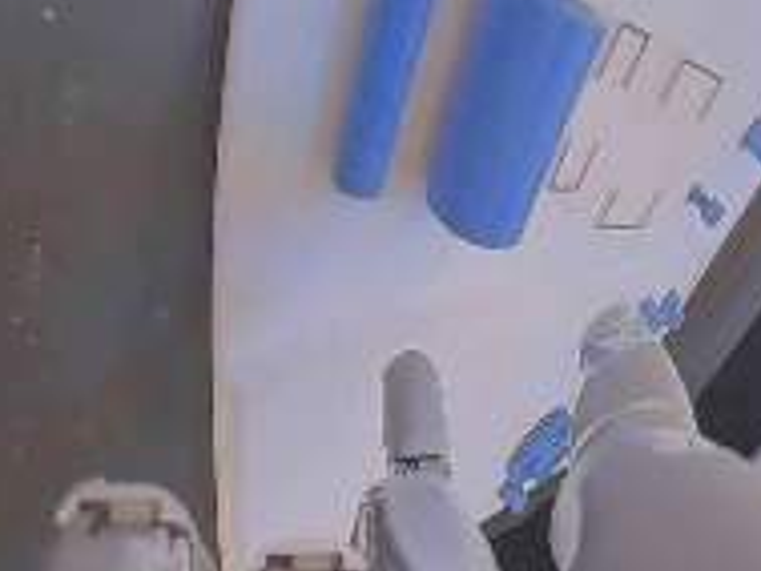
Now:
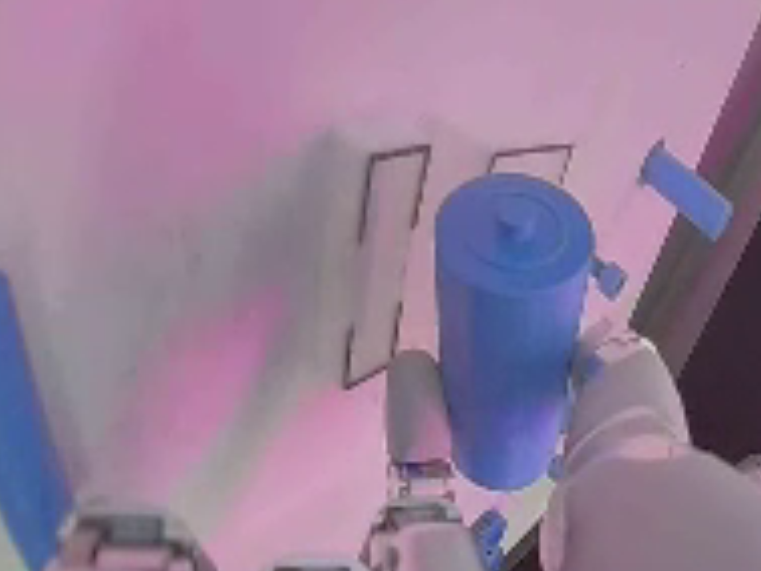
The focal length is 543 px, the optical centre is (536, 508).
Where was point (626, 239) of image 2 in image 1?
[727, 184]
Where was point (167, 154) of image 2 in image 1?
out of view
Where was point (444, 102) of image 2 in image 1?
[657, 16]
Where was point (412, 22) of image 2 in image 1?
out of view
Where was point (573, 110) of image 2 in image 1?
[718, 61]
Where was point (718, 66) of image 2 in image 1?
out of view
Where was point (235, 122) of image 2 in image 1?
out of view
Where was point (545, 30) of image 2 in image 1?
out of view
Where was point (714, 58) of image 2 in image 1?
out of view
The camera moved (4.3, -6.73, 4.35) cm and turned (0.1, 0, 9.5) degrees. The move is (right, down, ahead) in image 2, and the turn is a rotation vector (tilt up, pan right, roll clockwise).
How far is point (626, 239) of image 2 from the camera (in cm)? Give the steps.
Match in image 1: (727, 184)
Lens distortion: too large to triangulate
Depth ≈ 27.1 cm
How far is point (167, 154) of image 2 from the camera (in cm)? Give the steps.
Match in image 1: out of view, so can't triangulate
Depth ≈ 7.5 cm
